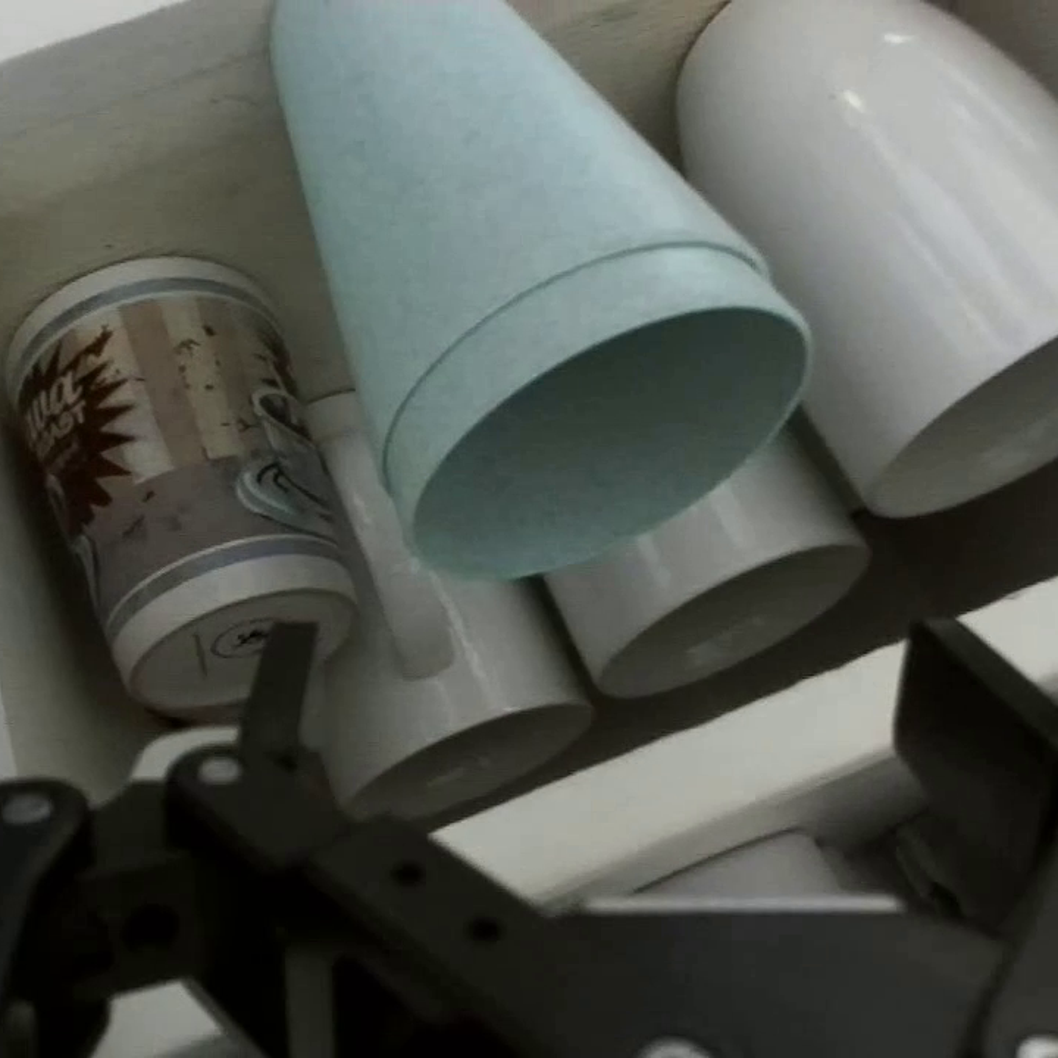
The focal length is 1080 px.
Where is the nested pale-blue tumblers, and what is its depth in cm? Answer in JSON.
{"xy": [513, 296], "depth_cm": 19.0}
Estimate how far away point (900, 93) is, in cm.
28.5
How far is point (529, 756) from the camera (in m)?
0.38
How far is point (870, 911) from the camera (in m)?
0.10
